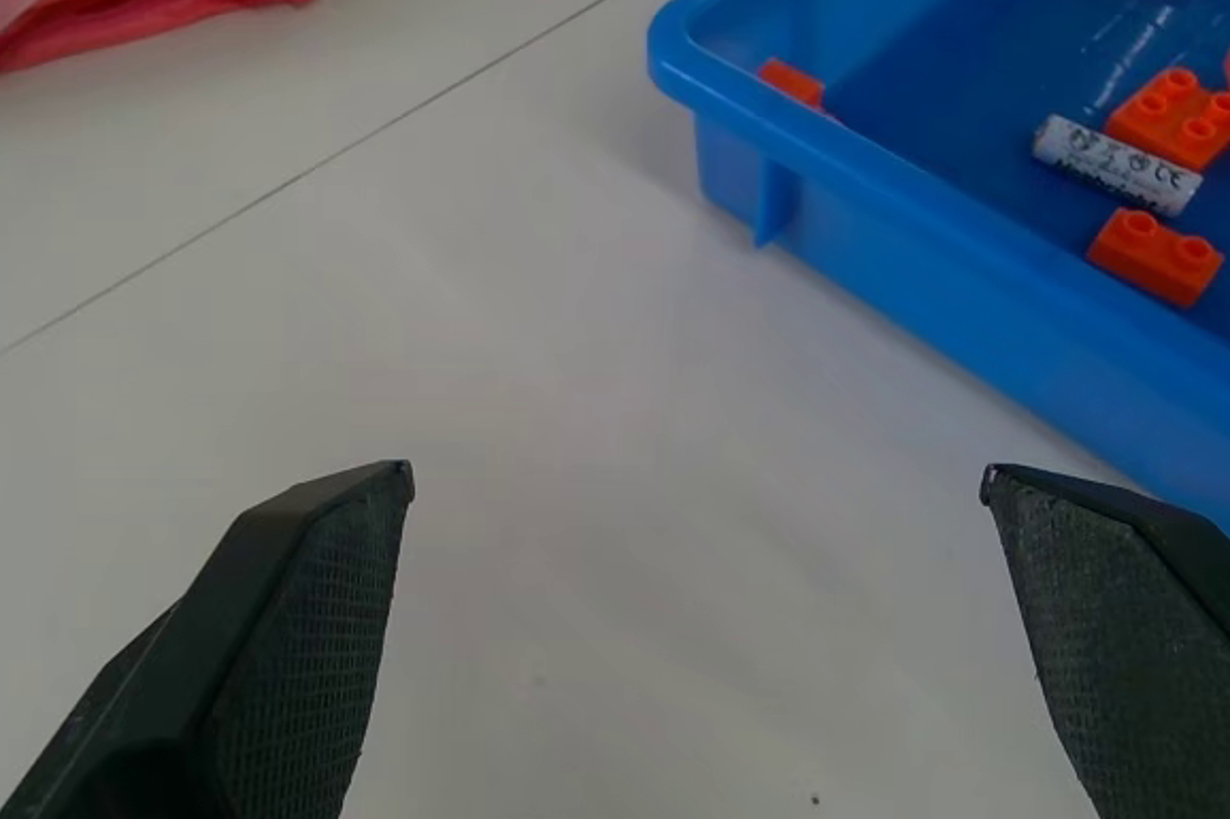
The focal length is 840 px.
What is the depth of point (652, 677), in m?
0.178
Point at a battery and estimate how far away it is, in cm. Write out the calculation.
Position in the image: (1139, 177)
Opposite edges: (1037, 133), (1189, 198)
Size in pixels = √((1189 - 1037)² + (198 - 133)²) = 165 px
Physical size ≈ 4.6 cm
Depth = focal length · physical size / size in pixels = 840 · 4.6 / 165 = 23.4 cm
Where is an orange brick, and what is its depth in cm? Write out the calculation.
Position in the image: (1148, 254)
Opposite edges: (1104, 230), (1210, 283)
Size in pixels = √((1210 - 1104)² + (283 - 230)²) = 119 px
Physical size ≈ 3.0 cm
Depth = focal length · physical size / size in pixels = 840 · 3.0 / 119 = 21.2 cm
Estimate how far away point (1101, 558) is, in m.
0.079
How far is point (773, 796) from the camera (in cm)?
16.1
